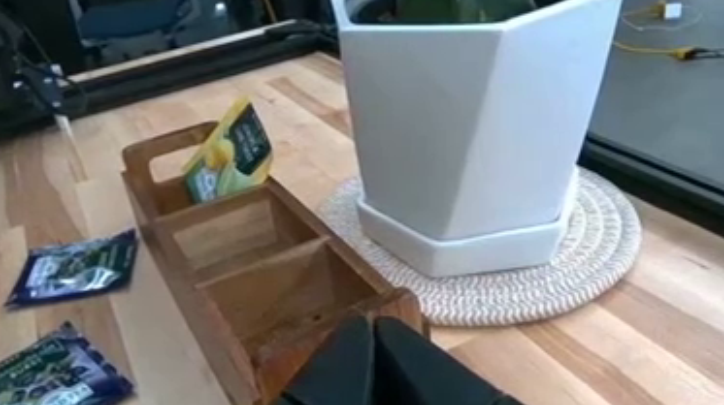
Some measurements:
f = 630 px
Q1. how far is the hand from the wooden tray seen at [266, 280] at the finger tips
(in centimetres)
A1. 19.9

